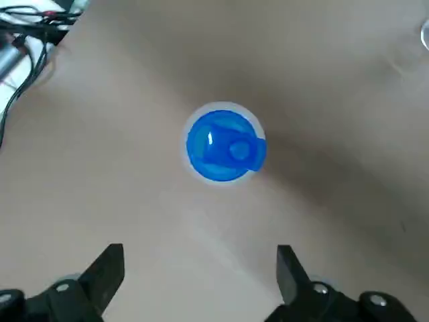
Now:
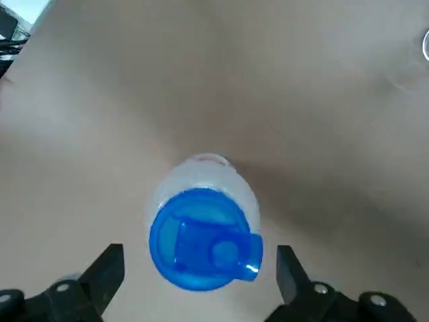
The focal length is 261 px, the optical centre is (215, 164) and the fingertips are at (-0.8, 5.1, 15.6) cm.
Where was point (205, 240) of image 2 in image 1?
[225, 144]
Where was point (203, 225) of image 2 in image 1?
[225, 130]
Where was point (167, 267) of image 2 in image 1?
[198, 162]
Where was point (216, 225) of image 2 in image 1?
[235, 131]
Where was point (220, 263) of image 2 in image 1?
[234, 160]
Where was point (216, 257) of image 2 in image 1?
[232, 156]
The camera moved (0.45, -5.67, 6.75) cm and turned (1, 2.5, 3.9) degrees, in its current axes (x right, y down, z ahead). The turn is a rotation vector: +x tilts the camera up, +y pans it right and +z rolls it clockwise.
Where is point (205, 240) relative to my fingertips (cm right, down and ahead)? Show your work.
Match in image 1: (225, 144)
Lens distortion: small
Corrected for the turn = (225, 144) rotated by (-1, -2.5, -3.9) degrees = (212, 148)
Disparity in y = 148 − 240 = -92 px
Pixels from centre = 148 − 164 = -16 px
Depth = (focal length × move down − pixels from centre × move ahead) / disparity = (261 × (-5.67) − (-16) × 6.75) / (-92) = (-1479.87 − (-108)) / (-92) = -1371.87 / (-92) = 14.9 cm
Right of the camera = (x − centre x) × depth / focal length = (205 − 215) × 14.9 / 261 = -0.6 cm
Down from the camera = (y − centre y) × depth / focal length = (240 − 164) × 14.9 / 261 = 4.3 cm
From the fingertips = (right, down, depth) − fingertips = (-0.6, 4.3, 14.9) − (-0.8, 5.1, 15.6) = (0.2, -0.8, -0.7) cm
If I closed now, would that point be between the fingertips? yes
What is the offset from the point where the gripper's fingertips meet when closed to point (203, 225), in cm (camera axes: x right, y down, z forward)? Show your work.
Match in image 1: (225, 130)
Lens distortion: small
Corrected for the turn = (225, 130) rotated by (-1, -2.5, -3.9) degrees = (211, 134)
Disparity in y = 134 − 225 = -91 px
Pixels from centre = 134 − 164 = -30 px
Depth = (focal length × move down − pixels from centre × move ahead) / disparity = (261 × (-5.67) − (-30) × 6.75) / (-91) = (-1479.87 − (-202.5)) / (-91) = -1277.37 / (-91) = 14.0 cm
Right of the camera = (x − centre x) × depth / focal length = (203 − 215) × 14.0 / 261 = -0.6 cm
Down from the camera = (y − centre y) × depth / focal length = (225 − 164) × 14.0 / 261 = 3.3 cm
From the fingertips = (right, down, depth) − fingertips = (-0.6, 3.3, 14.0) − (-0.8, 5.1, 15.6) = (0.2, -1.8, -1.6) cm
If I closed now, would that point be between the fingertips? no
